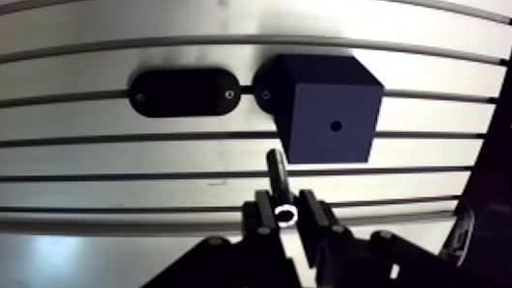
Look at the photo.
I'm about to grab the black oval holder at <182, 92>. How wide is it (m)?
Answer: 0.044 meters.
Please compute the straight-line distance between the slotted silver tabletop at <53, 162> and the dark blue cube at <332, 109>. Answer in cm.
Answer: 29.7 centimeters.
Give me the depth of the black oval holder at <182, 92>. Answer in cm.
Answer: 32.6 centimeters.
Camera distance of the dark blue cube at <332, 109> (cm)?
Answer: 27.9 centimeters.
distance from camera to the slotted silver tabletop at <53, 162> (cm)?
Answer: 38.6 centimeters.
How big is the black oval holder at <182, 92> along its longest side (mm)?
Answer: 106 millimeters.
